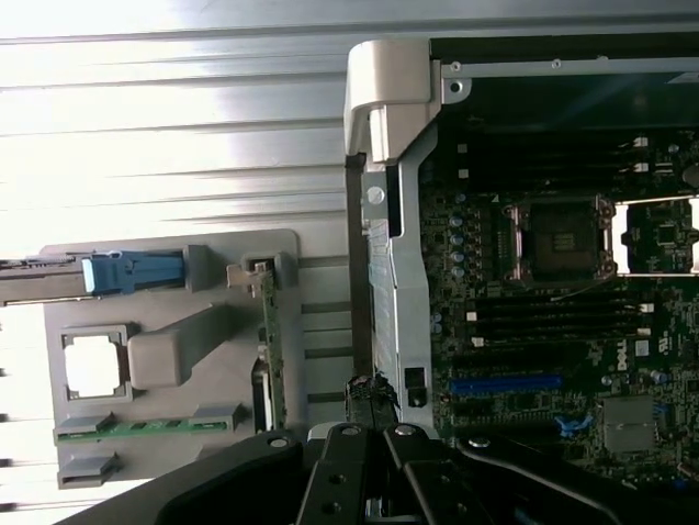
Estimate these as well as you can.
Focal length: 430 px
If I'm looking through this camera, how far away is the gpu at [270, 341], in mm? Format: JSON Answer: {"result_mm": 294}
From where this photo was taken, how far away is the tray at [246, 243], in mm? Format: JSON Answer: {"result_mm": 371}
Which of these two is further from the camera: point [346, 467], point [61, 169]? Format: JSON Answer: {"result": "point [61, 169]"}
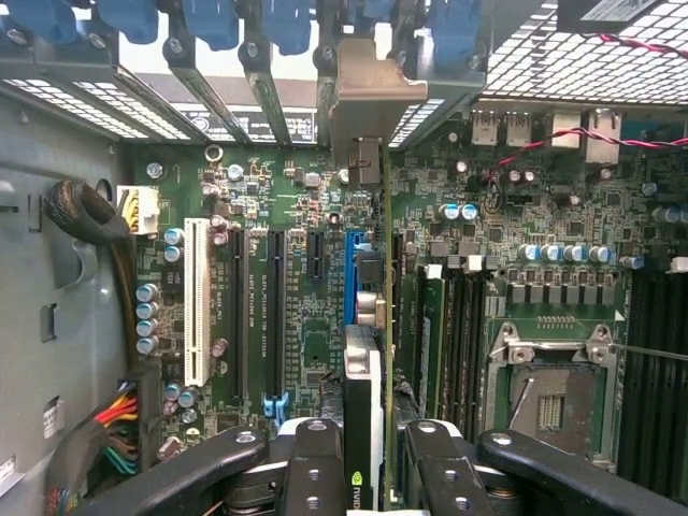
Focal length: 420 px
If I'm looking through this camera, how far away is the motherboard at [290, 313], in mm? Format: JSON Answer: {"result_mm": 229}
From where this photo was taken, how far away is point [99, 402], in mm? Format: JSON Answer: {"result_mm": 202}
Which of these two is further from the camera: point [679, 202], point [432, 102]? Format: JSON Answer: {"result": "point [679, 202]"}
